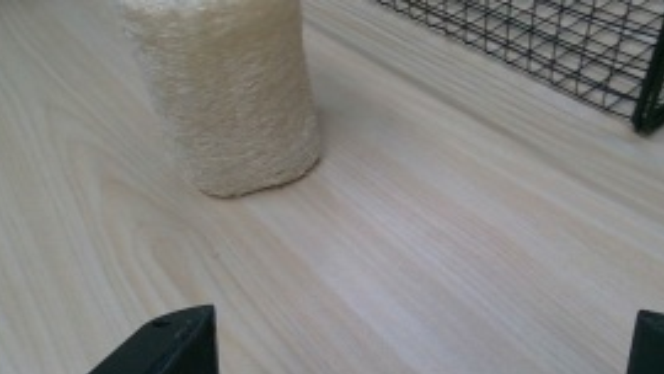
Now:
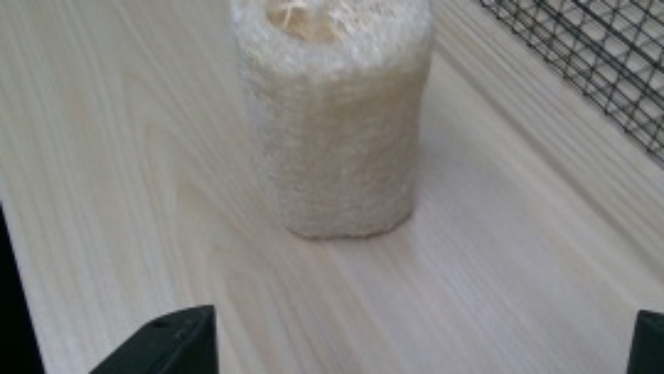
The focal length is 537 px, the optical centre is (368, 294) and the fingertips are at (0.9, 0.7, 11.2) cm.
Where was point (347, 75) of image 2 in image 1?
[214, 4]
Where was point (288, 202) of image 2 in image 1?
[198, 161]
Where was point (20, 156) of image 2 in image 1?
out of view
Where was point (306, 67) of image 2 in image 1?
[174, 2]
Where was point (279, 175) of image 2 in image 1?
[183, 134]
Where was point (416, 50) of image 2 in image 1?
out of view
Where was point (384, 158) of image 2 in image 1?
[276, 99]
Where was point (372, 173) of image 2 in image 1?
[268, 114]
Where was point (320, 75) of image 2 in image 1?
[189, 7]
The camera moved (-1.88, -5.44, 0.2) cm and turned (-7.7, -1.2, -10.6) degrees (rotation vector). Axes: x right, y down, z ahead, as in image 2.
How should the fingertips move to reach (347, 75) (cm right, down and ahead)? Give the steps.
Match in image 1: (214, 4)
Lens distortion: small
Corrected for the turn = (214, 4) rotated by (7.7, 1.2, 10.6) degrees = (280, -120)
Shift in y = -120 - 75 = -195 px
Pixels from centre = -120 - 294 = -414 px
Depth = (focal length * move down - pixels from centre * move ahead) / shift = (537 * (-5.44) - (-414) * 0.2) / (-195) = (-2921.28 - (-82.8)) / (-195) = -2838.48 / (-195) = 14.6 cm
Right of the camera = (x - centre x) * depth / focal length = (347 - 368) * 14.6 / 537 = -0.6 cm
Down from the camera = (y - centre y) * depth / focal length = (75 - 294) * 14.6 / 537 = -6.0 cm
From the fingertips = (right, down, depth) - fingertips = (-0.6, -6.0, 14.6) - (0.9, 0.7, 11.2) = (-1.5, -6.7, 3.4) cm
If I closed now, would that point be between the fingertips? no
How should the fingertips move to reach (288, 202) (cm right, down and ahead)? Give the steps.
Match in image 1: (198, 161)
Lens distortion: small
Corrected for the turn = (198, 161) rotated by (7.7, 1.2, 10.6) degrees = (238, 53)
Shift in y = 53 - 202 = -149 px
Pixels from centre = 53 - 294 = -241 px
Depth = (focal length * move down - pixels from centre * move ahead) / shift = (537 * (-5.44) - (-241) * 0.2) / (-149) = (-2921.28 - (-48.2)) / (-149) = -2873.08 / (-149) = 19.3 cm
Right of the camera = (x - centre x) * depth / focal length = (288 - 368) * 19.3 / 537 = -2.9 cm
Down from the camera = (y - centre y) * depth / focal length = (202 - 294) * 19.3 / 537 = -3.3 cm
From the fingertips = (right, down, depth) - fingertips = (-2.9, -3.3, 19.3) - (0.9, 0.7, 11.2) = (-3.8, -4.0, 8.1) cm
If I closed now, would that point be between the fingertips? no
